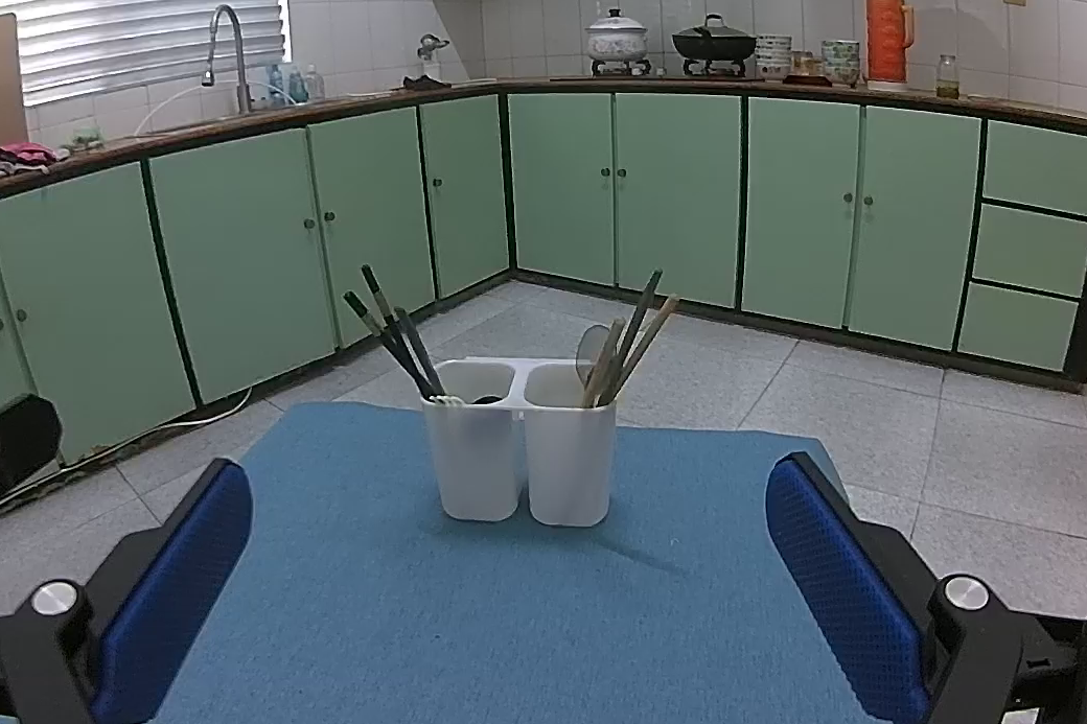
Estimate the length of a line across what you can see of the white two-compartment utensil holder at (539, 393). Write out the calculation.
Actual span ≈ 14.4 cm
Edge pixels: (431, 442), (615, 442)
Apparent span = 615 - 431 = 184 px
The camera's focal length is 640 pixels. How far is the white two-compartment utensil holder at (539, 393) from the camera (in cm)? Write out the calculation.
Depth = focal length × actual span / apparent span = 640 × 14.4 / 184 = 50.1 cm
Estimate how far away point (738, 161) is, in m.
1.873
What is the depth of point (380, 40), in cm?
252.9
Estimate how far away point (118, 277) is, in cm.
137.0
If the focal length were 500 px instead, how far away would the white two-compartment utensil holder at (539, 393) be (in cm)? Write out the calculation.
Depth = focal length × actual span / apparent span = 500 × 14.4 / 184 = 39.1 cm
